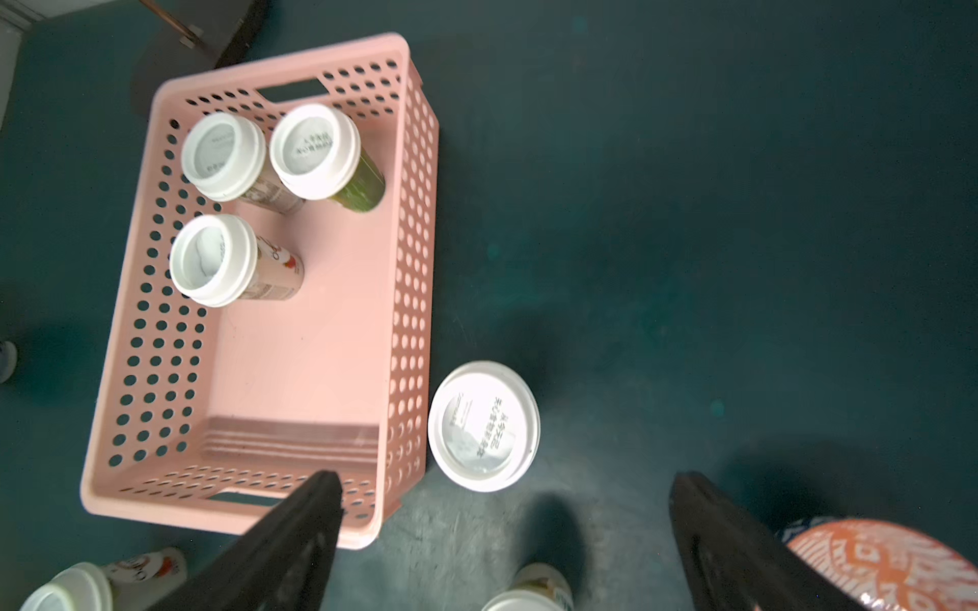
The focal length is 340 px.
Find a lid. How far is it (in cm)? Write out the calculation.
Position in the image: (314, 149)
Endpoints: (296, 194), (332, 108)
Apparent span = √((332 - 296)² + (194 - 108)²) = 93 px
Physical span ≈ 7.2 cm
Depth = focal length · physical span / apparent span = 340 · 7.2 / 93 = 26.3 cm
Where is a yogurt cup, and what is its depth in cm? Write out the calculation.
Position in the image: (484, 418)
Endpoints: (428, 426), (539, 426)
Apparent span = 539 - 428 = 111 px
Physical span ≈ 7.0 cm
Depth = focal length · physical span / apparent span = 340 · 7.0 / 111 = 21.4 cm
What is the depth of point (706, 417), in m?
0.255
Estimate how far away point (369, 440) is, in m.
0.302
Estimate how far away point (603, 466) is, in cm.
26.3
